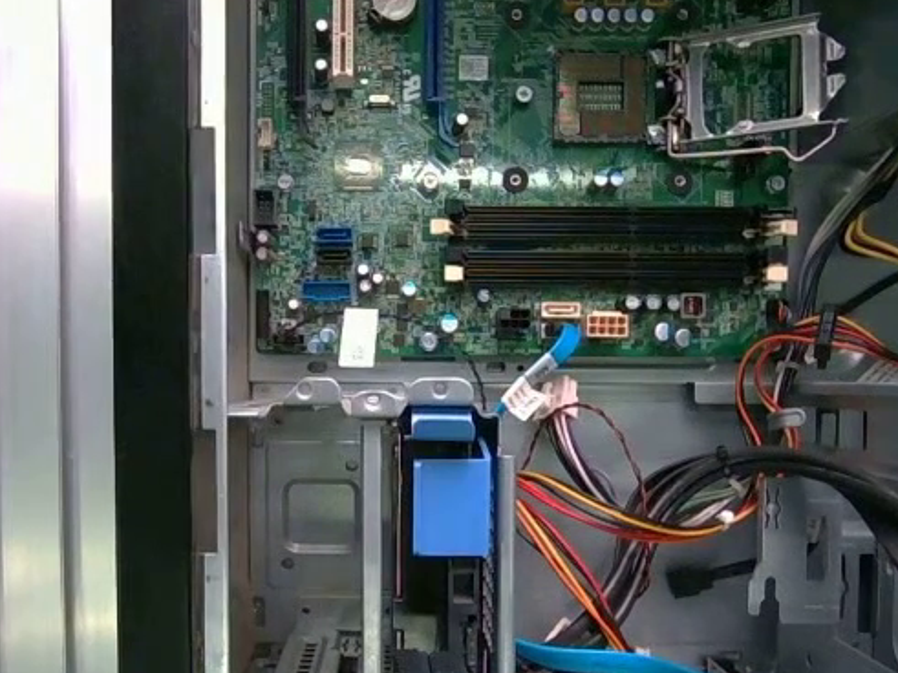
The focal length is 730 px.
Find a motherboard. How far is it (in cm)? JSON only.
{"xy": [472, 176], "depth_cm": 32.9}
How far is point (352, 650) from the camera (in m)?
0.33
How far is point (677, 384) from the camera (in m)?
0.34
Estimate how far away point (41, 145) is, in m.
0.35
